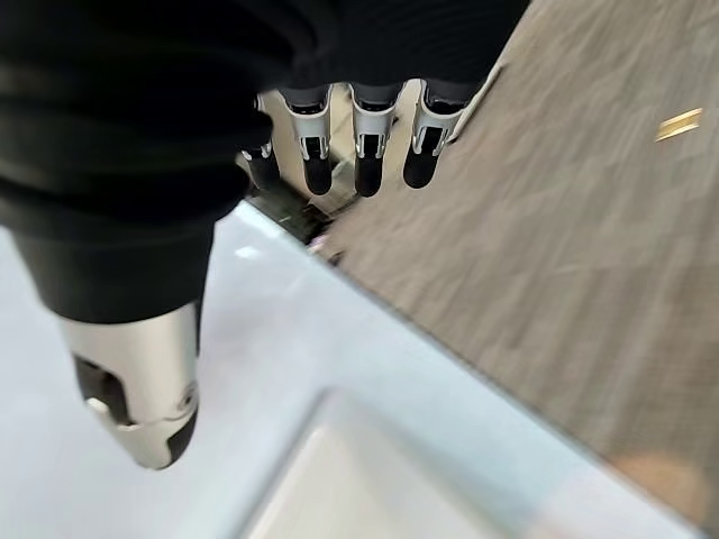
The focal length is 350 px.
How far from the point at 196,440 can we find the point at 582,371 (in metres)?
0.955

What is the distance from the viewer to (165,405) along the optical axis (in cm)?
7.2

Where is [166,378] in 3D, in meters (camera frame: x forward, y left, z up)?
(0.069, 0.034, -0.018)

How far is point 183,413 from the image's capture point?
0.077 meters

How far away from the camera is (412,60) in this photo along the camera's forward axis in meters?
0.066

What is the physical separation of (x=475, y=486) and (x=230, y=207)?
249mm

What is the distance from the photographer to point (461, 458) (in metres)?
0.255

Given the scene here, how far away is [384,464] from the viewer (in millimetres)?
278

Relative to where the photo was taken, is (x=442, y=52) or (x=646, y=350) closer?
(x=442, y=52)

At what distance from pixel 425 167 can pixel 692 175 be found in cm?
125.3

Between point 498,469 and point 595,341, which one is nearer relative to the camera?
point 498,469

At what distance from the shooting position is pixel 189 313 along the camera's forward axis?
0.066 m

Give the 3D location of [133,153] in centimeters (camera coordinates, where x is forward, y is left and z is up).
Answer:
(4.4, 2.6, 1.6)

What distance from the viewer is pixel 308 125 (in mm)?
147

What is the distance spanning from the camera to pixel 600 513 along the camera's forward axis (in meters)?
0.192

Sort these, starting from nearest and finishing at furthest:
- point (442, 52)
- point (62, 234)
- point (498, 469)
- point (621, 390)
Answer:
1. point (62, 234)
2. point (442, 52)
3. point (498, 469)
4. point (621, 390)

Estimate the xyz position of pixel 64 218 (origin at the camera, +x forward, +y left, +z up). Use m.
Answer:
(0.045, 0.035, 0.009)

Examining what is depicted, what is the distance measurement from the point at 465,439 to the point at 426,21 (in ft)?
0.897

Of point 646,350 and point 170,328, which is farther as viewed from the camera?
point 646,350

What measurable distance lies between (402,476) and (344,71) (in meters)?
0.268

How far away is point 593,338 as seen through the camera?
0.937m

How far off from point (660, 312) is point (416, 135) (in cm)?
103.5

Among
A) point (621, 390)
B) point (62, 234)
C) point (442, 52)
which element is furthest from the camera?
point (621, 390)
